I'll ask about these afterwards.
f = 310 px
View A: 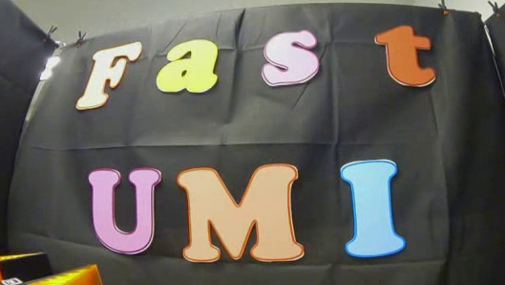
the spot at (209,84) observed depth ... 97.6 cm
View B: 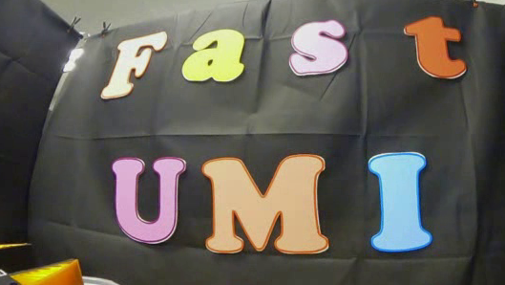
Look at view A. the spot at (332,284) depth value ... 67.9 cm
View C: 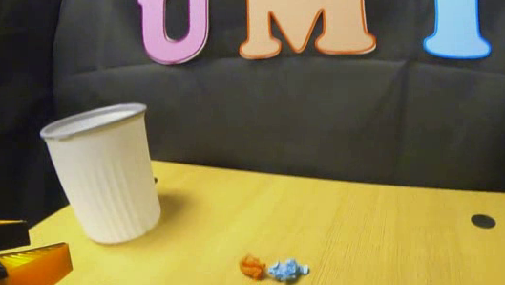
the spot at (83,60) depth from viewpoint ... 100.1 cm
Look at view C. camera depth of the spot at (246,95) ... 77.4 cm
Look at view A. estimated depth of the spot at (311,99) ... 87.8 cm
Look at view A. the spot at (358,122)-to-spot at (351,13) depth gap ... 16.5 cm
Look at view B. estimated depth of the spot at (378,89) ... 79.9 cm
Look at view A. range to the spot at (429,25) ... 91.1 cm
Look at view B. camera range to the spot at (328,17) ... 94.6 cm
